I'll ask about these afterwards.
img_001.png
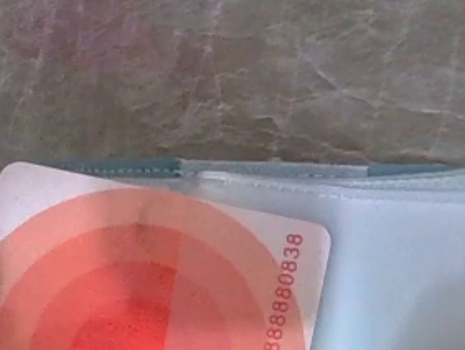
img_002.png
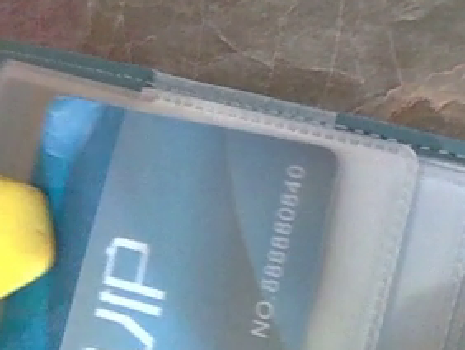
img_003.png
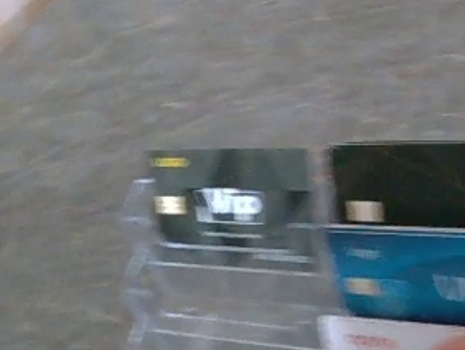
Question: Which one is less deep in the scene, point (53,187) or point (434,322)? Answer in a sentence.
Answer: Between point (53,187) and point (434,322), the one closer to the camera is point (434,322).

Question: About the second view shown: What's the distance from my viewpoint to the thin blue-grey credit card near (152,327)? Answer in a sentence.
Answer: The range from the camera to the thin blue-grey credit card near (152,327) is 107 millimetres.

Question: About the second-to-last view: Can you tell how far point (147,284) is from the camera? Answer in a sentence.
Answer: Looking through the camera, point (147,284) is about 108 millimetres away.

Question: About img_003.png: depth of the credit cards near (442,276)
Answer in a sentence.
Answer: The depth of the credit cards near (442,276) is 230 millimetres.

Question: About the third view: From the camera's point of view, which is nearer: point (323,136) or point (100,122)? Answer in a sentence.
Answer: Depth-wise, of point (323,136) and point (100,122), the nearer is point (323,136).

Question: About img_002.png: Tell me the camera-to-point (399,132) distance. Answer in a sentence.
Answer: The camera is separated from point (399,132) by 96 millimetres.

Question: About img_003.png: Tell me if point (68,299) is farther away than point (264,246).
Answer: Yes.

